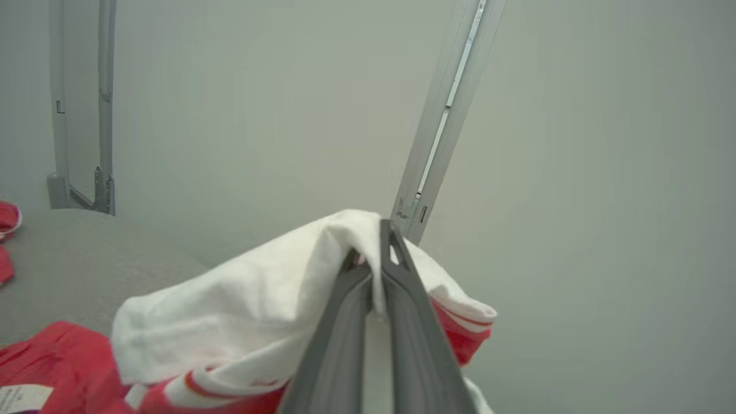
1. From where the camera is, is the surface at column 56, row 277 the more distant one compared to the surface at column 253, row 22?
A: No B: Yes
A
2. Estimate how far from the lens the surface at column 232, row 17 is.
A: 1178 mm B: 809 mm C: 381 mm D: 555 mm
D
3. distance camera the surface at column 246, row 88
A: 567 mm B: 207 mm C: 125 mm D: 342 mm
A
